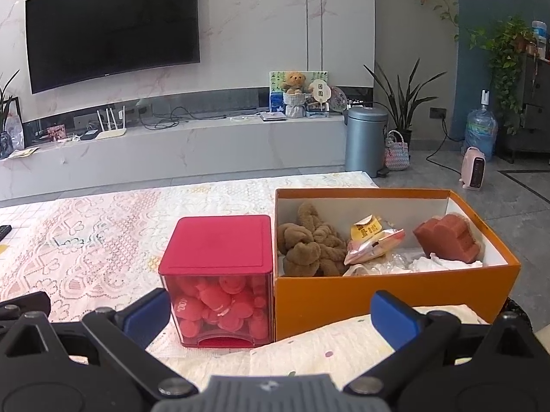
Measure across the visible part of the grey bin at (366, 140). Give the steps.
True span ≈ 23.8 cm
Edges: (345, 142), (385, 142)
Apparent span = 385 − 345 = 40 px
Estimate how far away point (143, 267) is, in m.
0.504
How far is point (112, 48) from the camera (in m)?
1.637
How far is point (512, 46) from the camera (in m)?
1.797
